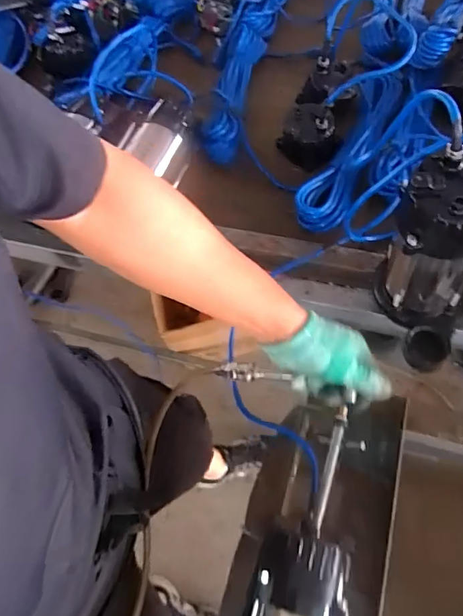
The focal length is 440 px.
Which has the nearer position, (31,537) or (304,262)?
(31,537)

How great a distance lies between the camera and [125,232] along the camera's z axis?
38.7 cm

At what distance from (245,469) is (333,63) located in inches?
40.05

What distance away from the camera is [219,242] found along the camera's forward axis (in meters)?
0.42

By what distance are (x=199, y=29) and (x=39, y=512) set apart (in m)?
0.96

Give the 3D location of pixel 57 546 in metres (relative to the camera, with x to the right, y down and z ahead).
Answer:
(-0.116, 0.164, 0.350)

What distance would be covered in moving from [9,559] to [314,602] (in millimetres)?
256

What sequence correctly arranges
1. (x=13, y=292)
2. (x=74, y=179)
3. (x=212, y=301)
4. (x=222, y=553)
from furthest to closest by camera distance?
(x=222, y=553) > (x=212, y=301) > (x=74, y=179) > (x=13, y=292)

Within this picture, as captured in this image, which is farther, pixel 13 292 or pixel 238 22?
pixel 238 22

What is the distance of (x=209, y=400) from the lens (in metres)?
1.36

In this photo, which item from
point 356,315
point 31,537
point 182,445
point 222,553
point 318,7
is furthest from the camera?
point 222,553

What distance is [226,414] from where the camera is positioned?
1.34 m

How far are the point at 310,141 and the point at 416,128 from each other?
17.4cm

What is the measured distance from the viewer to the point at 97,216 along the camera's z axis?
378 mm

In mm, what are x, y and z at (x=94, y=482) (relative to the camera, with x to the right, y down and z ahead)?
(-108, 141, 403)

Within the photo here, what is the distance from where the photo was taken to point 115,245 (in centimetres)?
40.0

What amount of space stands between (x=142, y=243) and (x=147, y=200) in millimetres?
39

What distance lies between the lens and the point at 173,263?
411mm

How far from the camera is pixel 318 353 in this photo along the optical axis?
0.44 m

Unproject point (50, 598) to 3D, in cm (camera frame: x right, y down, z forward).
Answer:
(-11.9, 19.7, 35.0)

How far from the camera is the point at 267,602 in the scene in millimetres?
406

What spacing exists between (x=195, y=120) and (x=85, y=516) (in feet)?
2.09

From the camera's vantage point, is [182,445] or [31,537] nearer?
[31,537]
